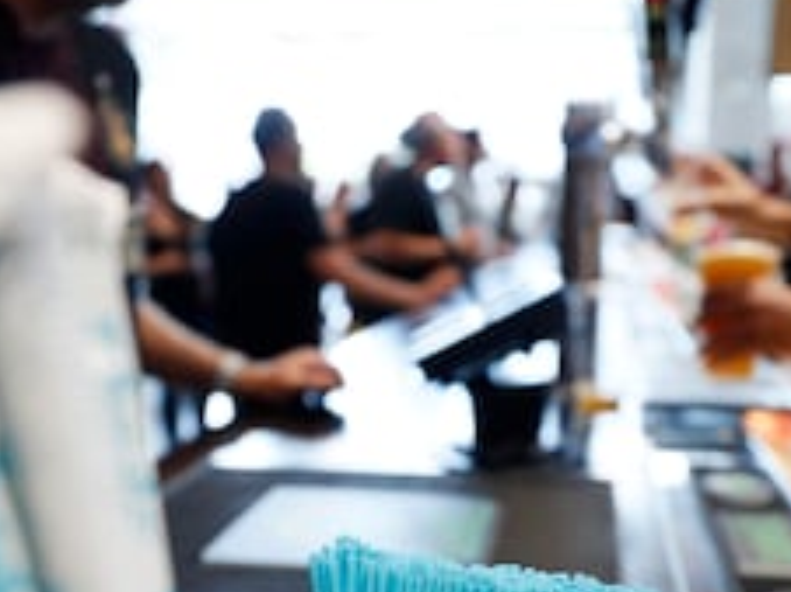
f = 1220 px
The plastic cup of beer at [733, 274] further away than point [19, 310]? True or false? true
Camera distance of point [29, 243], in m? approx. 0.277 meters
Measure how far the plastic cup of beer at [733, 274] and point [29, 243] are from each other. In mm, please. approx. 1008 millimeters
